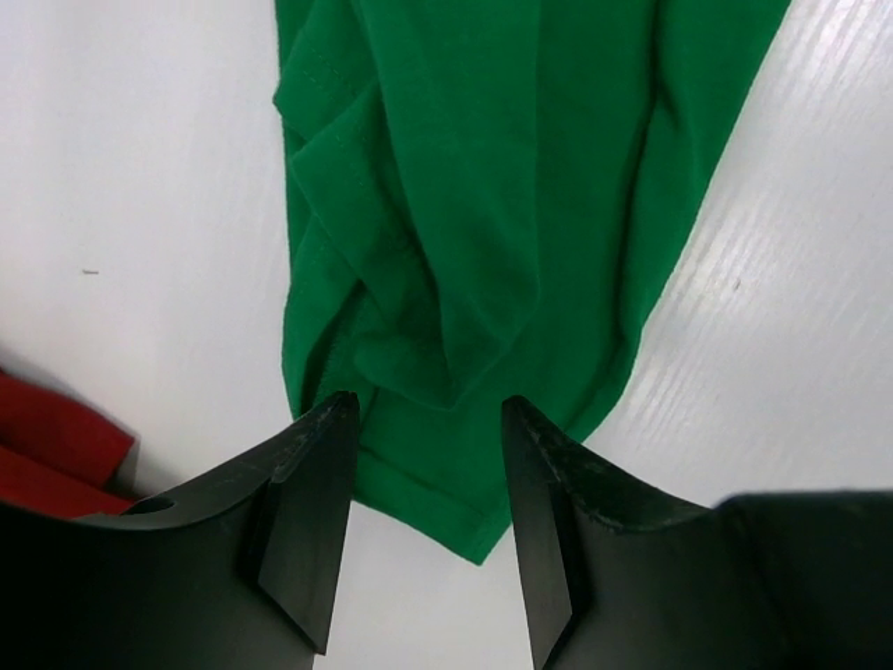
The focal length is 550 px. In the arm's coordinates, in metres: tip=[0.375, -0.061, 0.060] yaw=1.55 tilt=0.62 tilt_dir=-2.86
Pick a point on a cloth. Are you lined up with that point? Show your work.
Cloth: at (500, 161)
Where the gripper would land, going straight down: (437, 388)
Offset right in the image ≈ 0.018 m
Offset up in the image ≈ 0.062 m
Image right, in the arm's axes = (cos(yaw), sin(yaw)) = (cos(1.55), sin(1.55)) = (0.021, 1.000)
Image up, in the arm's axes = (-sin(yaw), cos(yaw)) = (-1.000, 0.021)
Move = offset right × image right + offset up × image up = 0.018 × (0.021, 1.000) + 0.062 × (-1.000, 0.021) = (-0.062, 0.019) m
Goal = tip + move = (0.375, -0.061) + (-0.062, 0.019) = (0.313, -0.042) m
Distance to move = √((-0.062)² + 0.019²) = 0.065 m
Lined up (within 0.02 m)? 0.065 ≥ 0.02, so no
